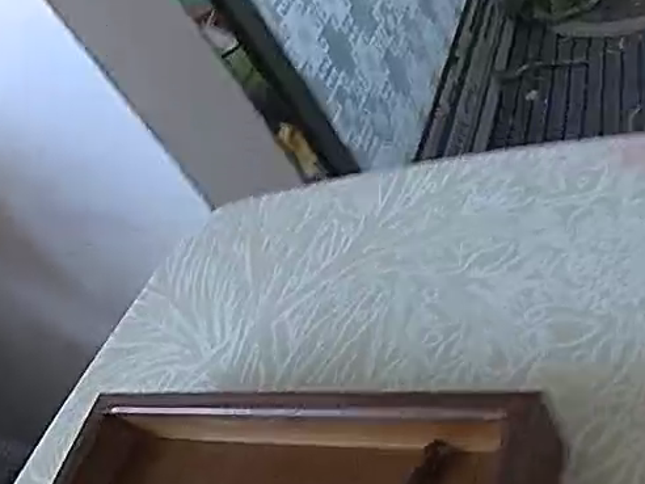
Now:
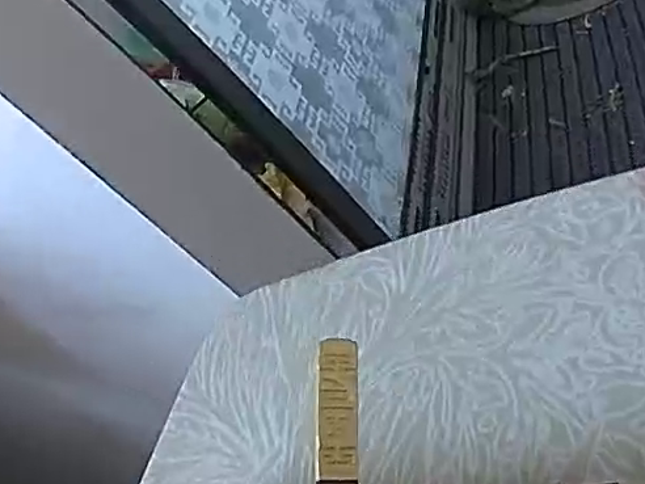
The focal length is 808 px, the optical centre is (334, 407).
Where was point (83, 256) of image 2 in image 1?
[83, 163]
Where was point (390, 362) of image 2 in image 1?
[351, 275]
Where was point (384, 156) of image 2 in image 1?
[397, 132]
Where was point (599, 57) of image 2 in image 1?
[627, 78]
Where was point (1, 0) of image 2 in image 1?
out of view
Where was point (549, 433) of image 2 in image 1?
[490, 355]
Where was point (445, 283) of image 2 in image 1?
[418, 213]
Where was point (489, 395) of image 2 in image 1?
[439, 315]
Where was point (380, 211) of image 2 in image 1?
hidden
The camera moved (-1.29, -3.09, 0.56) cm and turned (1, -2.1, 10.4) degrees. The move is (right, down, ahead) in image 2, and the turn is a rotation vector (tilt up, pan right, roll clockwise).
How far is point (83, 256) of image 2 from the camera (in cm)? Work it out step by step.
Same point in image 1: (83, 163)
Lens distortion: too large to triangulate
Depth ≈ 68.7 cm
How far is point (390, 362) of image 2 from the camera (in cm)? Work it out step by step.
Same point in image 1: (351, 275)
Lens distortion: small
Corrected for the turn = (351, 275) rotated by (-1, 2.1, -10.4) degrees = (358, 286)
Parallax in y = 286 - 362 = -76 px
Pixels from centre = 286 - 407 = -121 px
Depth = (focal length * move down - pixels from centre * move ahead) / parallax = (808 * (-3.09) - (-121) * 0.56) / (-76) = (-2496.72 - (-67.76)) / (-76) = -2428.96 / (-76) = 32.0 cm
